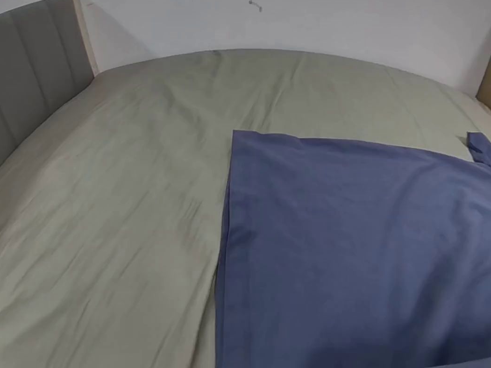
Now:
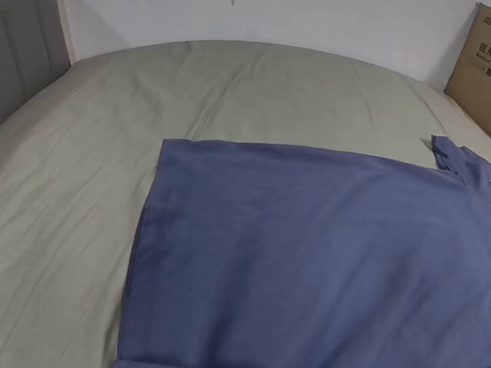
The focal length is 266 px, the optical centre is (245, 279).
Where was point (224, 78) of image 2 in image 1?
[265, 90]
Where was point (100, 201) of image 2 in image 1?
[148, 238]
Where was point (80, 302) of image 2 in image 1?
[138, 364]
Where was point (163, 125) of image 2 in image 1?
[208, 146]
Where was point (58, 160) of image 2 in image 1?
[92, 185]
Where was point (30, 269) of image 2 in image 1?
[72, 319]
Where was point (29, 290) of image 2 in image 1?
[73, 345]
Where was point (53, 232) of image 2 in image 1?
[95, 274]
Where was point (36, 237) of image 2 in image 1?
[75, 279]
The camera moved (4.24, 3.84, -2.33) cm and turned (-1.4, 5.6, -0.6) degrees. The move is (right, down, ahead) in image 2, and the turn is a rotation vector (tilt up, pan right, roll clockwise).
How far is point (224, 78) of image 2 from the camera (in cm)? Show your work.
Same point in image 1: (265, 90)
Lens distortion: too large to triangulate
Depth ≈ 44.0 cm
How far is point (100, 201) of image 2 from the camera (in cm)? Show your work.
Same point in image 1: (148, 238)
Lens distortion: too large to triangulate
Depth ≈ 25.5 cm
